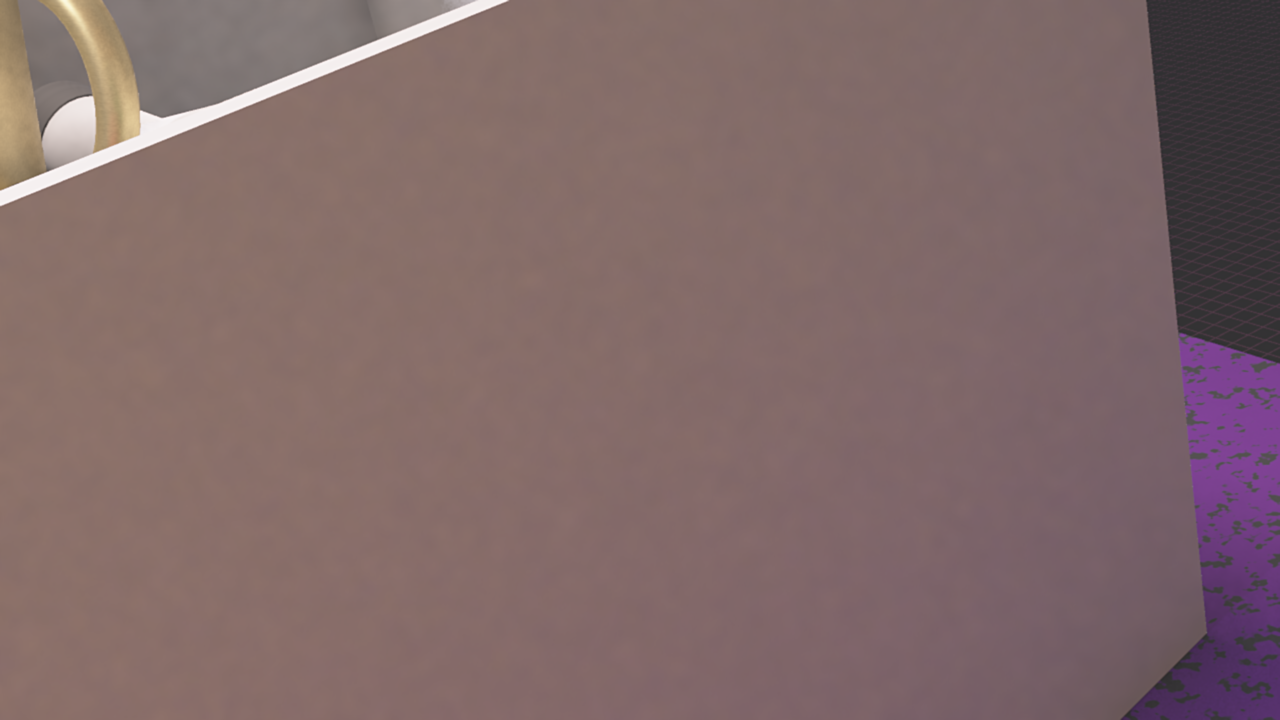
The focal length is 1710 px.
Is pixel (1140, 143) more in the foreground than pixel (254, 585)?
nope
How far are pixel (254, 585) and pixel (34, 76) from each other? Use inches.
12.4 inches
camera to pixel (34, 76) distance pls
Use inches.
19.9 inches
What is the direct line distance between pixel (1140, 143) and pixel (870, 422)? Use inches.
4.1 inches
